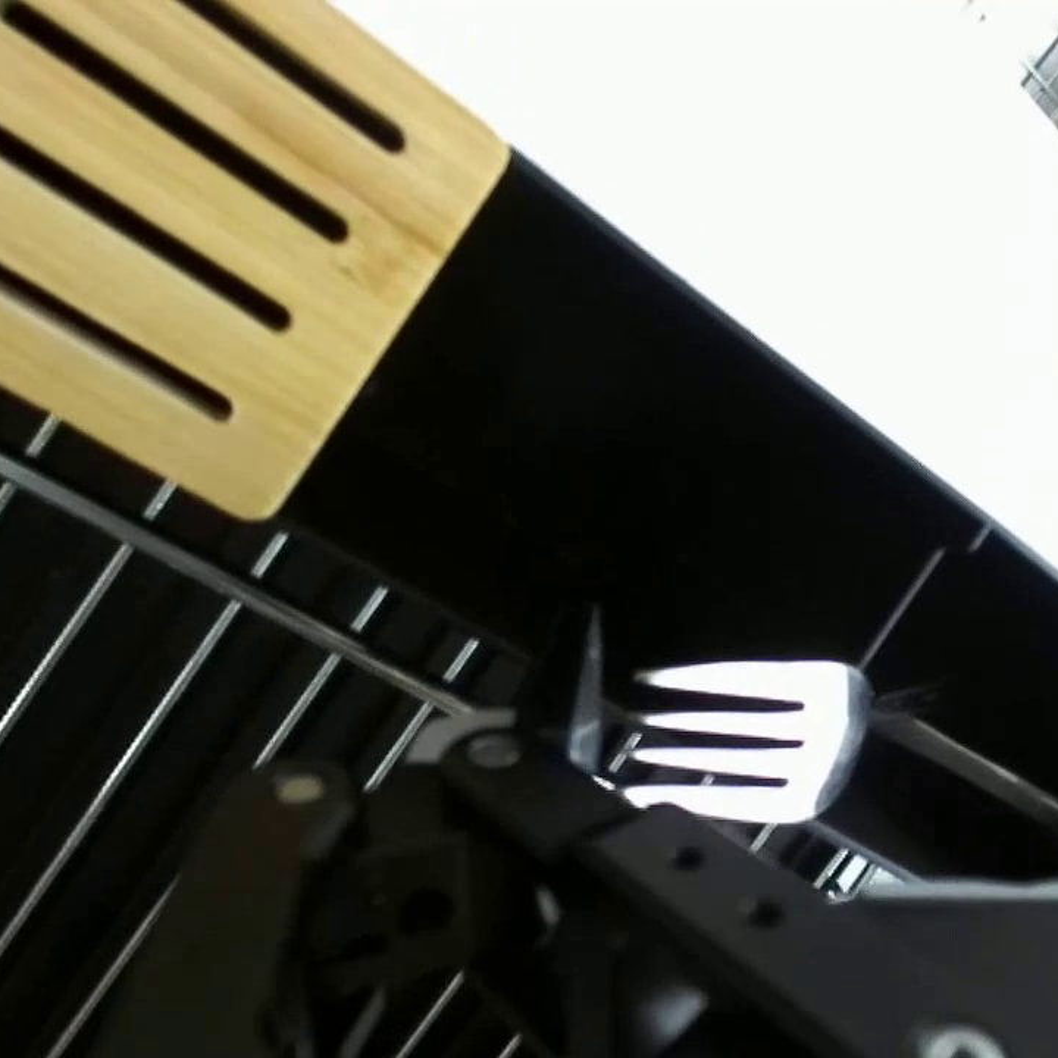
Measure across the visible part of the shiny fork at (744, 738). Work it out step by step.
Actual size ≈ 2.6 cm
Endpoints: (744, 661), (744, 820)
Size in pixels = 820 − 661 = 159 px
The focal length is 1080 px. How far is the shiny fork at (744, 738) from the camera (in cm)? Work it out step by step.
Distance from the camera = focal length × actual size ÷ size in pixels = 1080 × 2.6 ÷ 159 = 17.7 cm
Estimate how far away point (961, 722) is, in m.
0.195
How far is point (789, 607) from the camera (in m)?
0.187
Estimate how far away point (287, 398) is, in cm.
13.9
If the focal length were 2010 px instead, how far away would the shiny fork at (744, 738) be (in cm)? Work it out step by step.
Distance from the camera = focal length × actual size ÷ size in pixels = 2010 × 2.6 ÷ 159 = 32.9 cm
